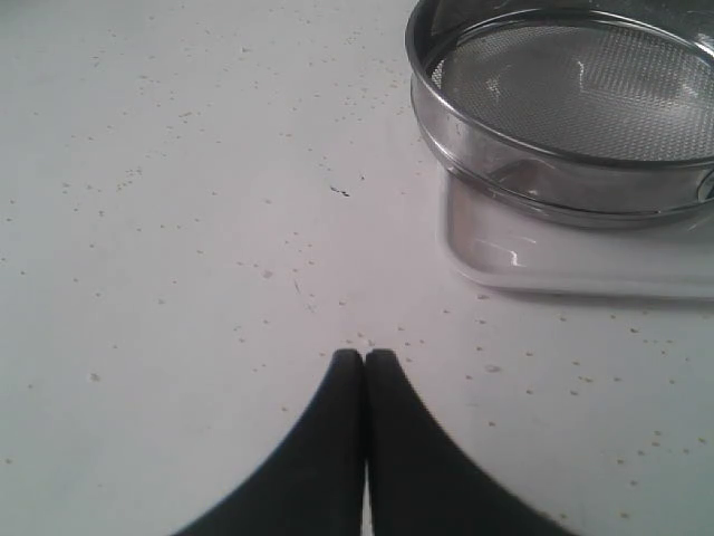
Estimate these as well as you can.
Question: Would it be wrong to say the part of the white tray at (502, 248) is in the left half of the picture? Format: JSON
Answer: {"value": "yes"}

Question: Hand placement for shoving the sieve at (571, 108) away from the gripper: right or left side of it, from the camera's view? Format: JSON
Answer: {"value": "left"}

